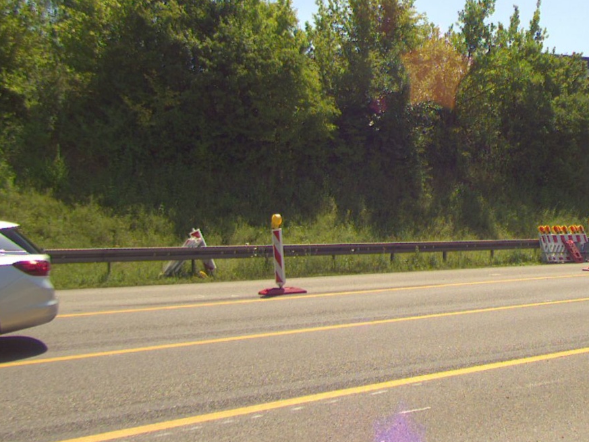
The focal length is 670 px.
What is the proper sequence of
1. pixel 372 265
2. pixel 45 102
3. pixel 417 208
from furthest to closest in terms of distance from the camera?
1. pixel 417 208
2. pixel 45 102
3. pixel 372 265

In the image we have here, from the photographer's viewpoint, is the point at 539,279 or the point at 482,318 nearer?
the point at 482,318

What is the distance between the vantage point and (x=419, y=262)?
1952 centimetres

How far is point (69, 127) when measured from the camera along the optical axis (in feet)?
76.7

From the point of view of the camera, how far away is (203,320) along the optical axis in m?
9.73

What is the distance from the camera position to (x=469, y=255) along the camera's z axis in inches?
805

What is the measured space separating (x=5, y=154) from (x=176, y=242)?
6372mm

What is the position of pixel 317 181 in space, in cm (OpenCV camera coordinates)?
(91, -142, 2528)

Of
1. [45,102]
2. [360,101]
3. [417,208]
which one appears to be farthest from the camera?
[360,101]

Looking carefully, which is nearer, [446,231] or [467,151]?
[446,231]

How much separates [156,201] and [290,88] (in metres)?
6.54

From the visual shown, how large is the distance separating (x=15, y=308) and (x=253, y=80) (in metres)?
18.2

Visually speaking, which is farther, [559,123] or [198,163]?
[559,123]

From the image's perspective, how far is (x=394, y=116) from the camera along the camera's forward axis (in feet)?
84.3

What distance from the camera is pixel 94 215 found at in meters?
19.7

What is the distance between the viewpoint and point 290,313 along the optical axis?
409 inches

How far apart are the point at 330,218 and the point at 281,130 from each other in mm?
4123

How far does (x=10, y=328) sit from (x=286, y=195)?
54.3 feet

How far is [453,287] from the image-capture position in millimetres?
13804

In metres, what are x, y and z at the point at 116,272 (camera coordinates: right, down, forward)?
(-4.09, 1.15, 16.17)

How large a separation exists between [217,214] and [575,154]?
2145cm

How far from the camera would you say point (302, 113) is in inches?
954

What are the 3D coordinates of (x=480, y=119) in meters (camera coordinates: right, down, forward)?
(8.53, -4.45, 29.81)
